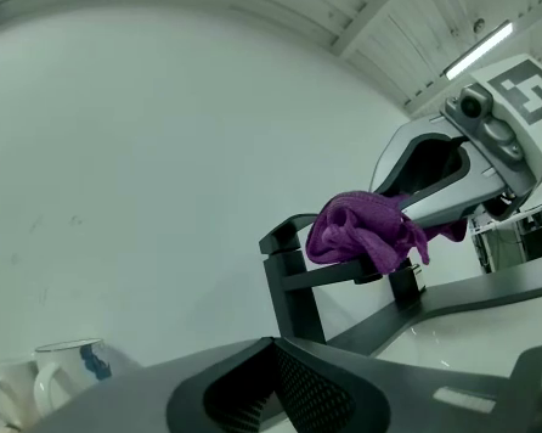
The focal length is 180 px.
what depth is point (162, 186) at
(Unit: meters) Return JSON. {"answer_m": 0.264}
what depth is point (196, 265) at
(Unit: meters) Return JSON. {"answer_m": 0.235}
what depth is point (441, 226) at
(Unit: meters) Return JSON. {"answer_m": 0.110}
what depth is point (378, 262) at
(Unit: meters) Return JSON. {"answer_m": 0.101}
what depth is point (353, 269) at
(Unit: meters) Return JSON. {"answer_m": 0.129}
